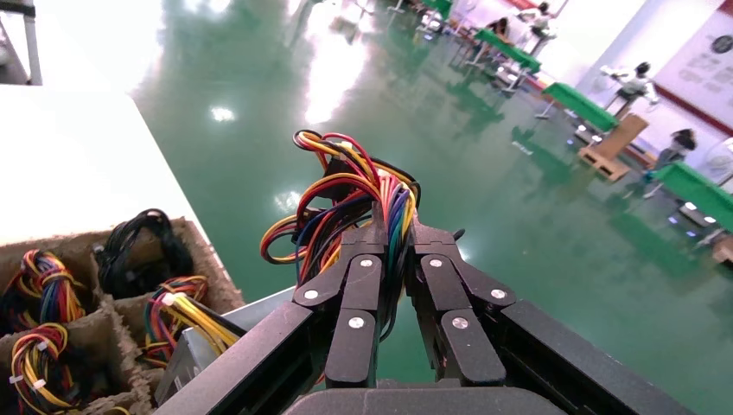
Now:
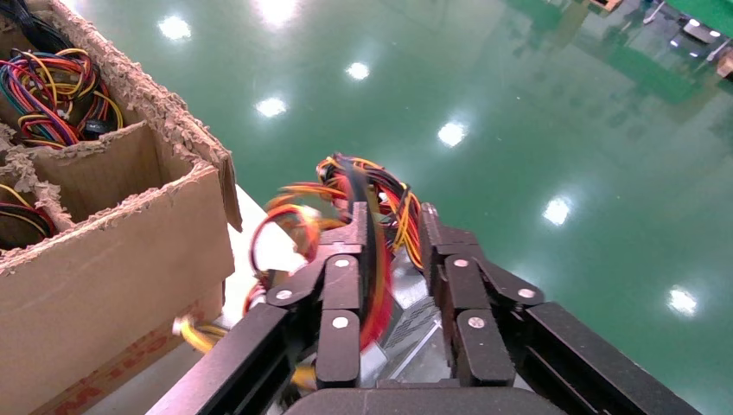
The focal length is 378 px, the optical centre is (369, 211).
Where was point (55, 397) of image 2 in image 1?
out of view
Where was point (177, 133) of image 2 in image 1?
hidden
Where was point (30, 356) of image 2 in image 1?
out of view
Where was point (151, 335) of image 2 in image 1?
out of view
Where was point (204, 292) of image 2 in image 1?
out of view
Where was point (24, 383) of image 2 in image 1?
out of view
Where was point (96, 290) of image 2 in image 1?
out of view
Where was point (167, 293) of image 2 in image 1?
out of view
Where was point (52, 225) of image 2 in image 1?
out of view
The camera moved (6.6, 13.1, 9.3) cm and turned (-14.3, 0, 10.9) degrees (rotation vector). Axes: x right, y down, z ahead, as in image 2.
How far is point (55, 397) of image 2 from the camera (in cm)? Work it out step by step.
In image 1: out of view, so can't triangulate
Estimated depth ≈ 28.0 cm
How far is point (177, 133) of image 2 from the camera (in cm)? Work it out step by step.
In image 1: hidden, so can't triangulate
Estimated depth ≈ 30.1 cm
